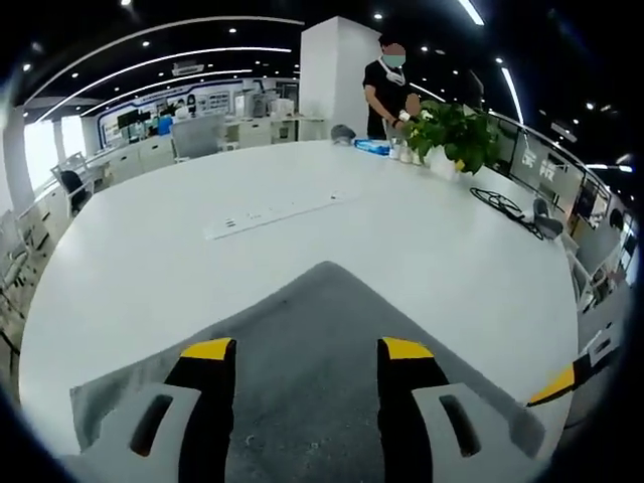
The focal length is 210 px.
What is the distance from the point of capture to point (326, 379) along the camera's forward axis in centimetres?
14.6

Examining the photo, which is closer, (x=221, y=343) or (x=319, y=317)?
(x=221, y=343)

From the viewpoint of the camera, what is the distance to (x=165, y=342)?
153mm

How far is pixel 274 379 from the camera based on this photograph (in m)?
0.143

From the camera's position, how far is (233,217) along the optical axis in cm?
33.6

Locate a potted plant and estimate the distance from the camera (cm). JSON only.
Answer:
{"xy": [458, 131], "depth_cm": 49.5}

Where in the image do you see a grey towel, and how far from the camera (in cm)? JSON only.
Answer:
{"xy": [321, 312], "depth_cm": 20.1}

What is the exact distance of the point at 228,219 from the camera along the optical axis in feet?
1.086

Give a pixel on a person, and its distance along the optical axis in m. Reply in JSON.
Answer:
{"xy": [387, 90], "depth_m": 1.119}

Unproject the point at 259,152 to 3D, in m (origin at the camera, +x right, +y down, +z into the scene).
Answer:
(-0.204, -0.327, 0.694)

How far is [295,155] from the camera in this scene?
657 millimetres

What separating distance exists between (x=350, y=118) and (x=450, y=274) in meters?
2.715

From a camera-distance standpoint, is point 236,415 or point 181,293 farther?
point 181,293

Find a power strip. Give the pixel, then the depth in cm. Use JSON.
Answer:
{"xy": [272, 213], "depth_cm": 34.8}

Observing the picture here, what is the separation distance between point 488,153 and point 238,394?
80.4 centimetres

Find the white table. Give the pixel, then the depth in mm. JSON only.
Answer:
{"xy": [151, 272], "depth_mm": 224}

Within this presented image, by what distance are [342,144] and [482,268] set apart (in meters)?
0.775

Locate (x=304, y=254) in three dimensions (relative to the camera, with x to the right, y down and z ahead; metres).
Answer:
(-0.015, 0.013, 0.271)

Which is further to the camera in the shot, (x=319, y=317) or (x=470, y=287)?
(x=470, y=287)

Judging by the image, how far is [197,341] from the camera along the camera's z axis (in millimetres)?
162

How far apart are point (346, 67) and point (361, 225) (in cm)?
282.9

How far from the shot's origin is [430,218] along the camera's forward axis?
366mm
